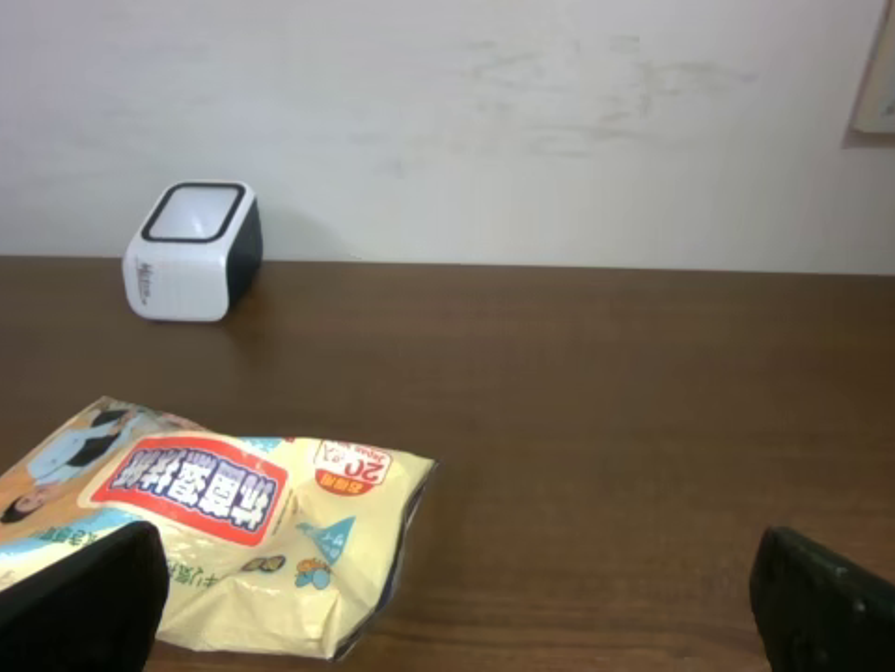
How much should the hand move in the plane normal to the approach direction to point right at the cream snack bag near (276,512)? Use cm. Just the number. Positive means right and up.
-8.6, -12.6
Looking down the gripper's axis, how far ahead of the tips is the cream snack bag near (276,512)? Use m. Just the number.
0.154
